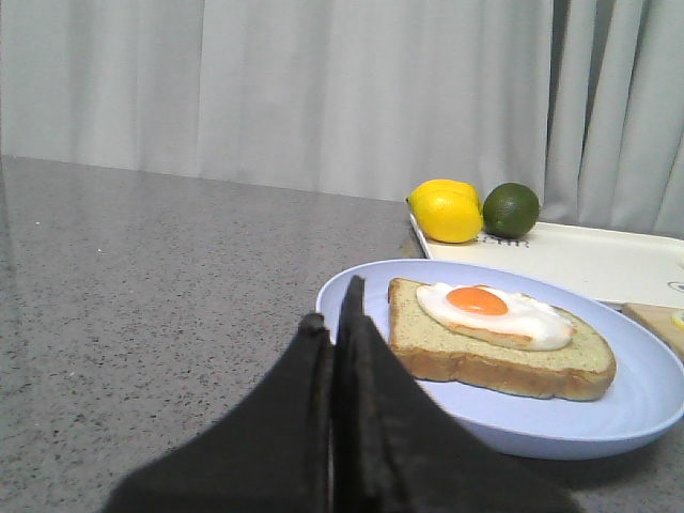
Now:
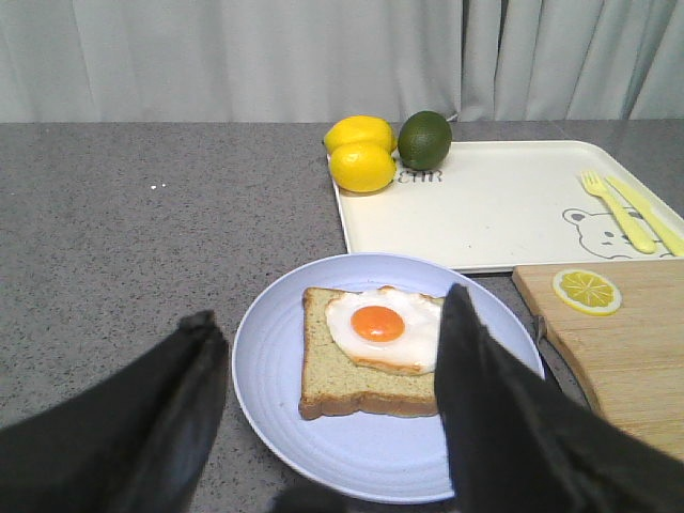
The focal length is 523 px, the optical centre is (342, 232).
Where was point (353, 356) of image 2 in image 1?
[449, 322]
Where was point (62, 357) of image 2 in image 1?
[133, 300]
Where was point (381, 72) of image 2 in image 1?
[465, 159]
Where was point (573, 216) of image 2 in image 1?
[680, 286]
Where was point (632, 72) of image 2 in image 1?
out of view
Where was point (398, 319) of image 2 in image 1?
[500, 301]
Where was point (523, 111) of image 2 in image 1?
[608, 216]
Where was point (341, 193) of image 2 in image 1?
[425, 237]
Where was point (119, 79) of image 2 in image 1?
[224, 139]
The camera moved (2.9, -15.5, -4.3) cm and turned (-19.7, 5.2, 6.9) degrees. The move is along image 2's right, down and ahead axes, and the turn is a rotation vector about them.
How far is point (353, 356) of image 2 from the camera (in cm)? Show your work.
In image 1: (449, 322)
Lens distortion: small
With the camera's turn undone = (449, 322) rotated by (19.7, -5.2, -6.9) degrees = (399, 130)
Parallax in y = 130 − 356 = -226 px
Pixels from centre = 130 − 232 = -102 px
Depth = (focal length × move down − pixels from centre × move ahead) ÷ parallax = (523 × (-15.5) − (-102) × (-4.3)) ÷ (-226) = (-8106.5 − 438.6) ÷ (-226) = -8545.1 ÷ (-226) = 37.8 cm
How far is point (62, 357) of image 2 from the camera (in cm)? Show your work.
In image 1: (133, 300)
Lens distortion: small
With the camera's turn undone = (133, 300) rotated by (19.7, -5.2, -6.9) degrees = (73, 147)
Parallax in y = 147 − 357 = -210 px
Pixels from centre = 147 − 232 = -85 px
Depth = (focal length × move down − pixels from centre × move ahead) ÷ parallax = (523 × (-15.5) − (-85) × (-4.3)) ÷ (-210) = (-8106.5 − 365.5) ÷ (-210) = -8472 ÷ (-210) = 40.3 cm
